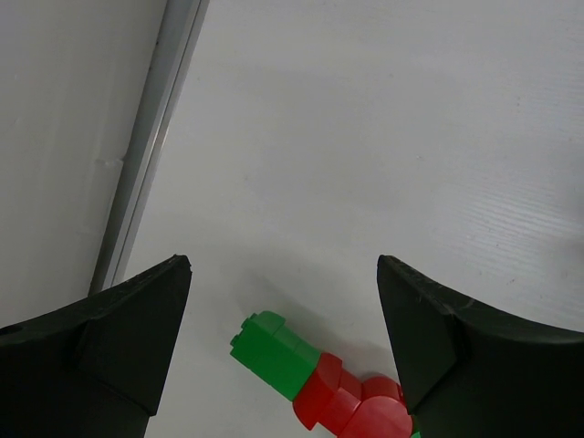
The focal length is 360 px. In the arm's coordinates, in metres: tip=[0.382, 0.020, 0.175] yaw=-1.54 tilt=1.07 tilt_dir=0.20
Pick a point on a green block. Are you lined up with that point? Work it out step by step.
Green block: pixel (266, 346)
Going straight down, the gripper lands at: (342, 271)
Gap right in the image ≈ -0.050 m
Gap up in the image ≈ -0.055 m
Image right, in the arm's axes = (cos(yaw), sin(yaw)) = (cos(-1.54), sin(-1.54)) = (0.031, -1.000)
Image up, in the arm's axes = (-sin(yaw), cos(yaw)) = (1.000, 0.031)
Move = gap right × image right + gap up × image up = -0.050 × (0.031, -1.000) + (-0.055) × (1.000, 0.031) = (-0.057, 0.048) m
Target = tip + move = (0.382, 0.020) + (-0.057, 0.048) = (0.325, 0.068) m
Distance to move = √((-0.057)² + 0.048²) = 0.075 m
Lined up (within 0.02 m)? 0.075 ≥ 0.02, so no
